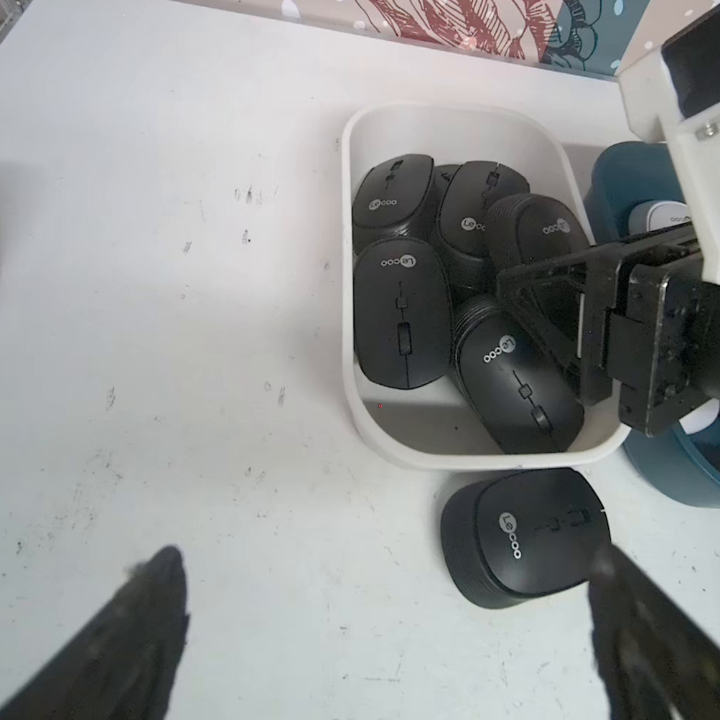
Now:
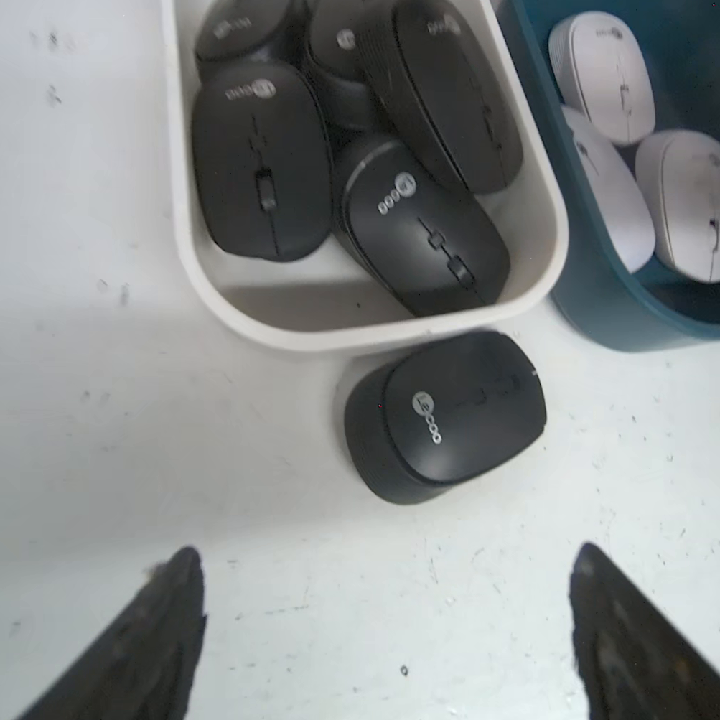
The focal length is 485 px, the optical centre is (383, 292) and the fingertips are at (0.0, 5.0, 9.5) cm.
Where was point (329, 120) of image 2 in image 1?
[451, 282]
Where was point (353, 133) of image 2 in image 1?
[469, 293]
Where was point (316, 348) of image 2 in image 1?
[425, 465]
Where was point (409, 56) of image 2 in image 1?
[525, 249]
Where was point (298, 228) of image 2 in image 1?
[423, 368]
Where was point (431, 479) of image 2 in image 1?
[509, 588]
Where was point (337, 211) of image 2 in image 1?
[451, 352]
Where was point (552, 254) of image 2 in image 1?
[620, 417]
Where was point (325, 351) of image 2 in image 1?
[431, 468]
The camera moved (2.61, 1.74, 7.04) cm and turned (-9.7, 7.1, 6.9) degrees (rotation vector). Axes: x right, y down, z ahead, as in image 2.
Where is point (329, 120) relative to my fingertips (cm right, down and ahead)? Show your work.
In image 1: (451, 282)
Lens distortion: small, but non-square pixels can throw off triangulation
Depth by eye: about 24.6 cm
Right of the camera: about -2.8 cm
Down from the camera: about -8.2 cm
From the fingertips = (right, down, depth) - fingertips = (-2.8, -8.2, 24.6) - (0.0, 5.0, 9.5) = (-2.8, -13.2, 15.1) cm
Between the fingers? no
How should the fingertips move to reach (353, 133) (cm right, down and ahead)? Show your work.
In image 1: (469, 293)
Lens distortion: small, but non-square pixels can throw off triangulation
Depth by eye: about 24.7 cm
Right of the camera: about -1.5 cm
Down from the camera: about -7.6 cm
From the fingertips = (right, down, depth) - fingertips = (-1.5, -7.6, 24.7) - (0.0, 5.0, 9.5) = (-1.5, -12.6, 15.2) cm
Between the fingers? no
